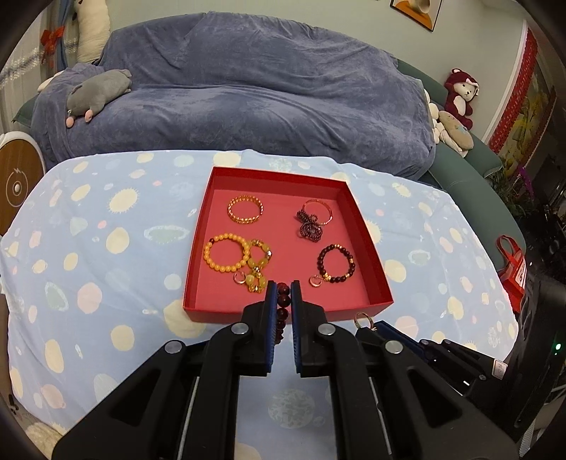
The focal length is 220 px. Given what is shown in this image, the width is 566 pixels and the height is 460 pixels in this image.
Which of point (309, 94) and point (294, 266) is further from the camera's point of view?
point (309, 94)

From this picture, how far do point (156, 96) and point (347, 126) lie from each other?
94.0 centimetres

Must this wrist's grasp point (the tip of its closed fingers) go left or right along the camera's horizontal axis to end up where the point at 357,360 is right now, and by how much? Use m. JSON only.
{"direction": "right", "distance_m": 0.025}

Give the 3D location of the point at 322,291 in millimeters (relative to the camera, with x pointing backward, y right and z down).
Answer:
(-282, 53, 83)

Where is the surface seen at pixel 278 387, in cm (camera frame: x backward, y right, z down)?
(-19.2, -0.5, 17.1)

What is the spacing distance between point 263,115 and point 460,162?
134.3cm

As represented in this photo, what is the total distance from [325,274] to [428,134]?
4.370 ft

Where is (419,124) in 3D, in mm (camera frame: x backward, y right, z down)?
(-1065, 863, -668)

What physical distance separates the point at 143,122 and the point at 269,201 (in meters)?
0.73

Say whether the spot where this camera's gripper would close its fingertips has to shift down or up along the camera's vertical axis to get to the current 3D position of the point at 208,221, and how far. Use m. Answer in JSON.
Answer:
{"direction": "up", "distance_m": 0.048}

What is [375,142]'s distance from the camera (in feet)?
3.04

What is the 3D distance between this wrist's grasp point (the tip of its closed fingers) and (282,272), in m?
0.16

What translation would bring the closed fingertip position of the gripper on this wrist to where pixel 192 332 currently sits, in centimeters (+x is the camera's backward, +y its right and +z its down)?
(-8.2, -10.2, 8.2)

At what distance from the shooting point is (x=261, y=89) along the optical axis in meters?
0.96

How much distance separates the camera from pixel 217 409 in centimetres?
4.1

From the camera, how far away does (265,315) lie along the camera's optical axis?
0.290 ft

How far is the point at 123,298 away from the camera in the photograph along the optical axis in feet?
0.69

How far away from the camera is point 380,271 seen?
26.7 centimetres

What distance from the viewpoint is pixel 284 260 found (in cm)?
30.4

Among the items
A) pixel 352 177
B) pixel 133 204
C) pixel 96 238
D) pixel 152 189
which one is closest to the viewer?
pixel 96 238

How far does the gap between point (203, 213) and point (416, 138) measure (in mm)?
1279

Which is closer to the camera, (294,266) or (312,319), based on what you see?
(312,319)

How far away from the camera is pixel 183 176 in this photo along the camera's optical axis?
38.2 cm

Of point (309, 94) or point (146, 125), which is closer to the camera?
point (146, 125)

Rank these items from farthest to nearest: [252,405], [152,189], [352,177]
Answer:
[352,177]
[152,189]
[252,405]

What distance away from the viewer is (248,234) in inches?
12.61

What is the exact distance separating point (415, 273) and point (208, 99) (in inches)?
38.47
